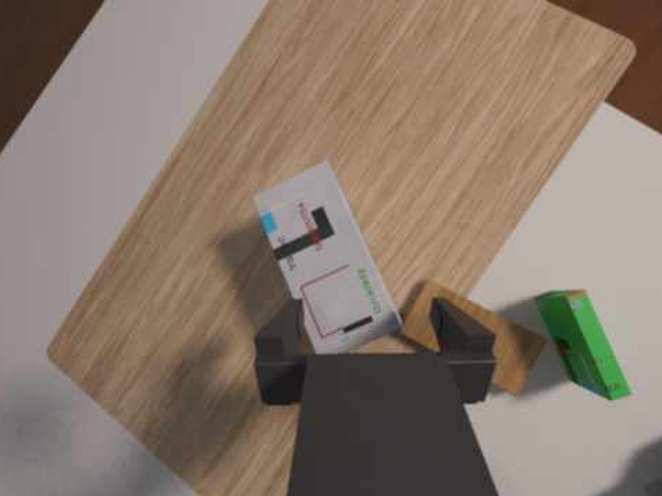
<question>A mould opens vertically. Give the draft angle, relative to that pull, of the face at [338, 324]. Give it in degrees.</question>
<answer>90</answer>
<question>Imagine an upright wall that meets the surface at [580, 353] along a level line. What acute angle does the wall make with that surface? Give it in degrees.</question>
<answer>0</answer>
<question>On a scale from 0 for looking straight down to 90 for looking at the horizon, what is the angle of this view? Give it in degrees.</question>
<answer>15</answer>
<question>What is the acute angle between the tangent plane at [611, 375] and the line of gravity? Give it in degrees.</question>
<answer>89</answer>
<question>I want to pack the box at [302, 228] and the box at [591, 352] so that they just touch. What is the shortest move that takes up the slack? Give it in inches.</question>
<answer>4.1</answer>
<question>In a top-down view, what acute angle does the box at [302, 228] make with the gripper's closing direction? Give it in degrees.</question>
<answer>67</answer>
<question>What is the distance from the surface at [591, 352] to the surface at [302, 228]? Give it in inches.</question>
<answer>7.8</answer>
